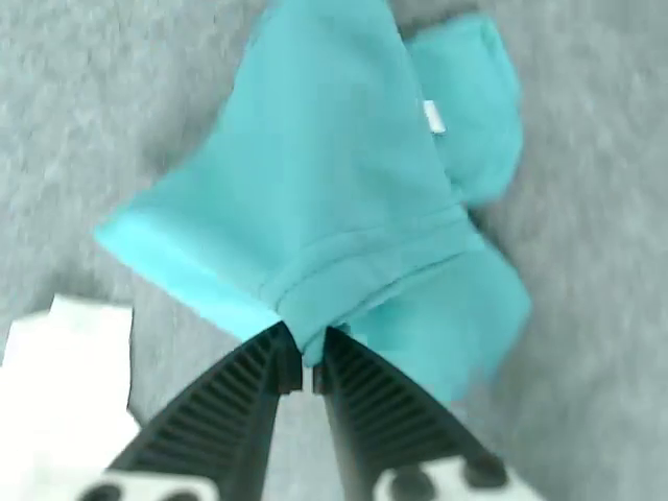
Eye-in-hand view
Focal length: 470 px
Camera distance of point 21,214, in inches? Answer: 9.8
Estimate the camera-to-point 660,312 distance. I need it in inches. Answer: 8.9
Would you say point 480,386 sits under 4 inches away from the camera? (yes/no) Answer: no
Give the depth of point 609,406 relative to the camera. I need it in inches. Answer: 9.3
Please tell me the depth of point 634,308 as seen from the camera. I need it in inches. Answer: 8.9
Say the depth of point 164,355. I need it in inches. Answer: 10.0
